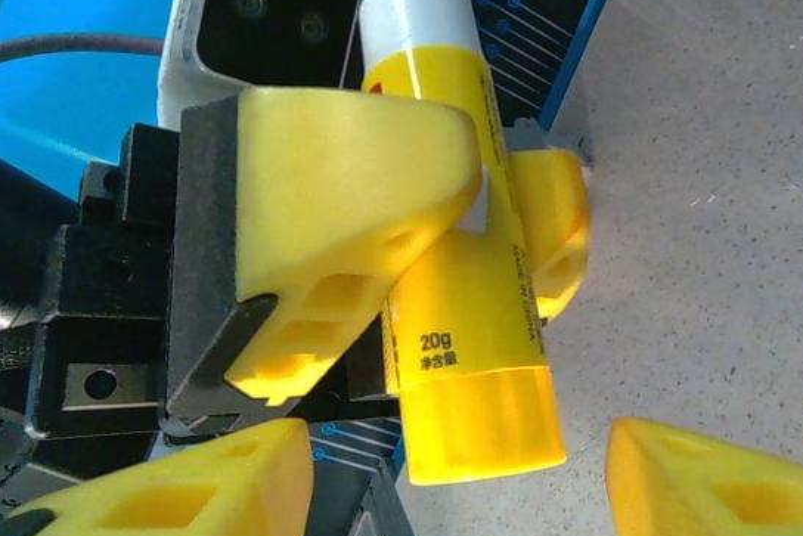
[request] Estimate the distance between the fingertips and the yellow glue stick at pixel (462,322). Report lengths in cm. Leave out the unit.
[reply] 2.4
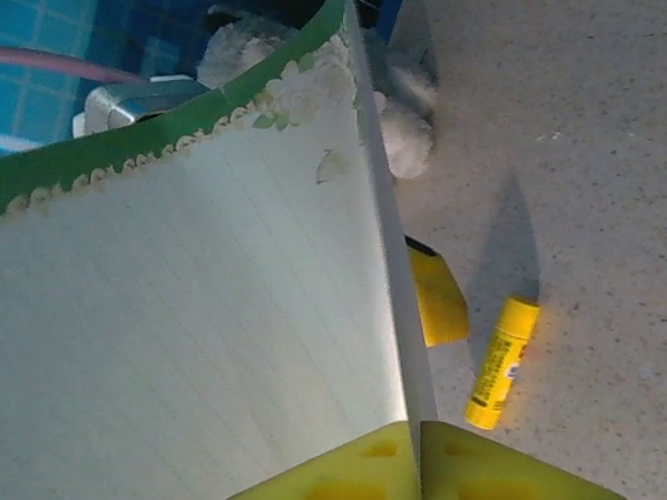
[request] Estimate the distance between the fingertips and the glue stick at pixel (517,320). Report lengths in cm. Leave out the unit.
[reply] 29.0
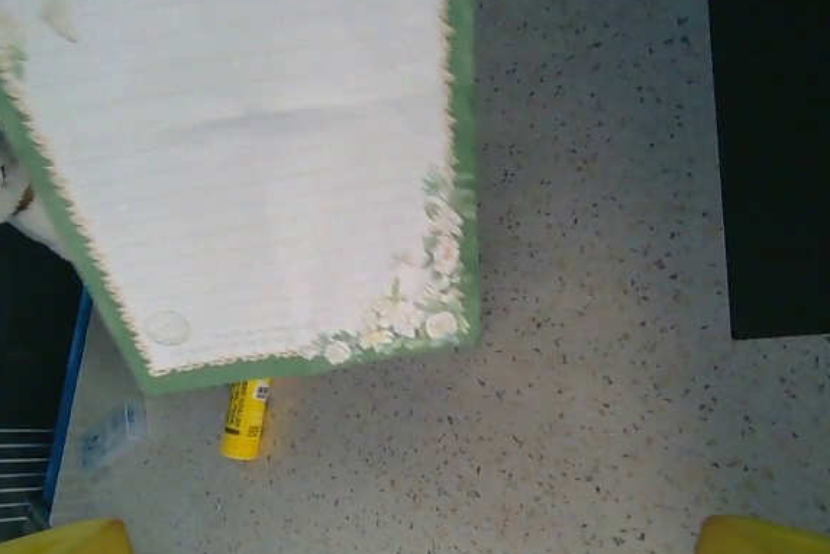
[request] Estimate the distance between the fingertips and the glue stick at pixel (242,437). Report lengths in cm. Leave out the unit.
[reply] 30.7
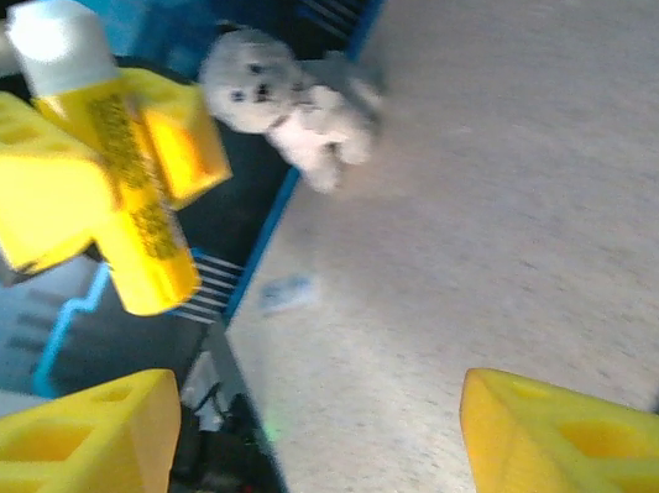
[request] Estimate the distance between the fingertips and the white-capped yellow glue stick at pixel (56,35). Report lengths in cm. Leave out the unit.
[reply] 10.9
